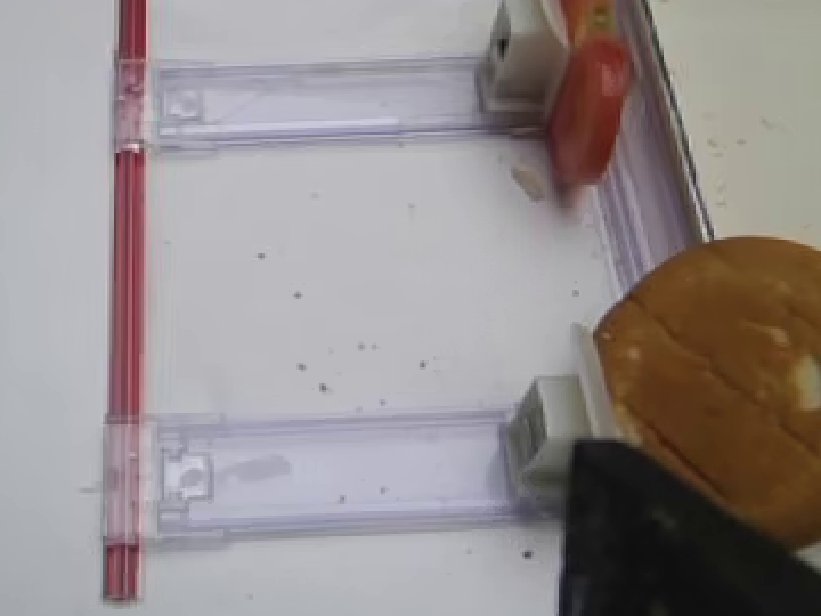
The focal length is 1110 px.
What forward distance along the approach axis separates the fingertips from the red tomato slice at (582, 128) (mm)? A rough figure will do.

approximately 235 mm

Side of the red tomato slice at (582, 128) with respect to the end effector: left or right?

right

how far is the red strip at (126, 318) away from the gripper tips
(in mm) A rough figure will do.

approximately 247 mm

